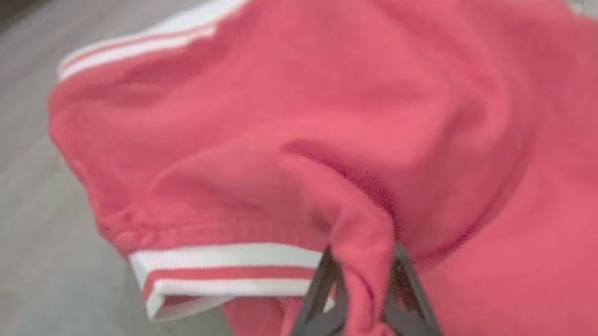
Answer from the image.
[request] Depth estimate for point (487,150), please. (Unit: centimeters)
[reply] 10.8 cm
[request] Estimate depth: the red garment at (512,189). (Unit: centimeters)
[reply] 11.0 cm
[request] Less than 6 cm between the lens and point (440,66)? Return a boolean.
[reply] False
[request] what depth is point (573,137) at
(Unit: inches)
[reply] 4.3 in
